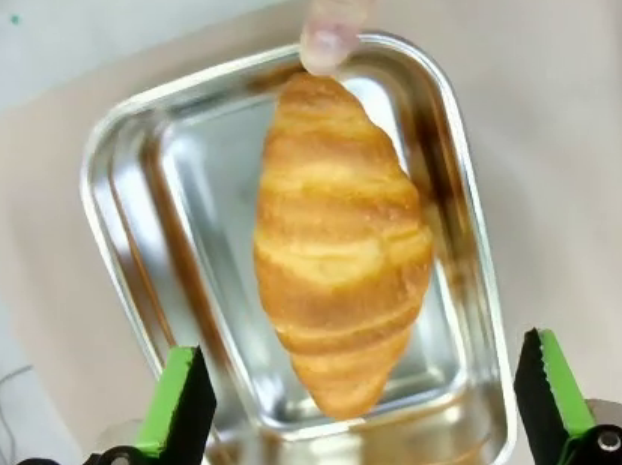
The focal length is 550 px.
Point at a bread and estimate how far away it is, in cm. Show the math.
Position in the image: (341, 243)
Edges: (254, 238), (433, 258)
Span in the image = sqrt((433 - 254)**2 + (258 - 238)**2) = 180 px
Actual span ~ 6.6 cm
Depth = focal length * actual span / span in the image = 550 * 6.6 / 180 = 20.2 cm
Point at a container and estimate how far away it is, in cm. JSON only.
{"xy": [144, 218], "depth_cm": 20.2}
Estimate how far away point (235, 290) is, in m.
0.234
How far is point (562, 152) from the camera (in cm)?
21.7
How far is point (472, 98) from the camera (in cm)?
21.1
